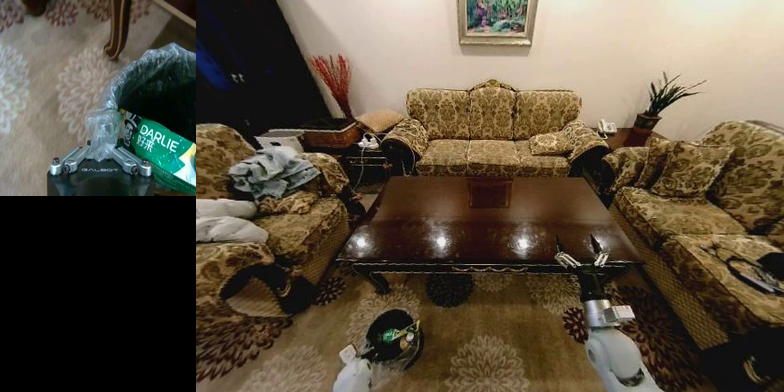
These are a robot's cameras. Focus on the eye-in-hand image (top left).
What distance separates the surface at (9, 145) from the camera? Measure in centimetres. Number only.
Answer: 52.8
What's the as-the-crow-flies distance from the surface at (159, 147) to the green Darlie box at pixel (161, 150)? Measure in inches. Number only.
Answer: 0.2
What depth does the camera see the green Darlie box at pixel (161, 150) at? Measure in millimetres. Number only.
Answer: 192
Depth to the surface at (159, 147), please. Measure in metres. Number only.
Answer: 0.196
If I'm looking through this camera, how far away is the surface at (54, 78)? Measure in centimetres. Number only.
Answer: 67.7
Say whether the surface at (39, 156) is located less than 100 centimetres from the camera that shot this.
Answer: yes
